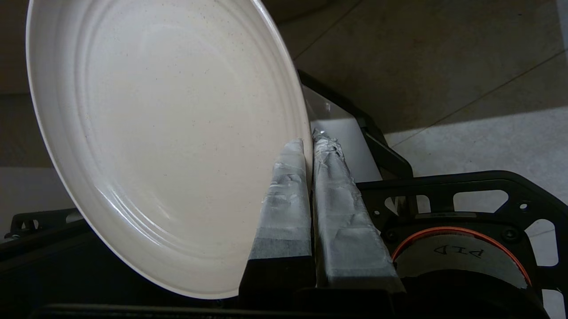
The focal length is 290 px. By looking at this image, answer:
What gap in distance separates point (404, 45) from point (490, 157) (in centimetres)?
33.5

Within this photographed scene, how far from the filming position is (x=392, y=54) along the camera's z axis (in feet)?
2.247

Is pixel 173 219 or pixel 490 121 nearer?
pixel 173 219

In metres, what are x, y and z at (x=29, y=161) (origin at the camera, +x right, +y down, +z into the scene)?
(-0.755, 0.006, 0.816)

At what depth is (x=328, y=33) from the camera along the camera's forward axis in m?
0.732

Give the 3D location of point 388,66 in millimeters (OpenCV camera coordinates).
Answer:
(252, -232, 696)

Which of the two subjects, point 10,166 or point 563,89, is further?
point 10,166

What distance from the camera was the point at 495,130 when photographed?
63.9cm

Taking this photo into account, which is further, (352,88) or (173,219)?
(352,88)

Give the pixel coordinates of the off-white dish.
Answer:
(169, 133)

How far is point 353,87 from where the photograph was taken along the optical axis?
0.748 meters

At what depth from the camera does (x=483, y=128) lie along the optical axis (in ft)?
2.127

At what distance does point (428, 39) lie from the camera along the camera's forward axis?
0.643 meters

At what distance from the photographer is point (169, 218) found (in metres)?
0.239

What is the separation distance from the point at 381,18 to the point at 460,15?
0.165 meters

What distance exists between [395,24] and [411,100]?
0.601 ft

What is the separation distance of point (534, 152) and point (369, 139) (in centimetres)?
38.7

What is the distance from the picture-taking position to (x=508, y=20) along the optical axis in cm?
57.1
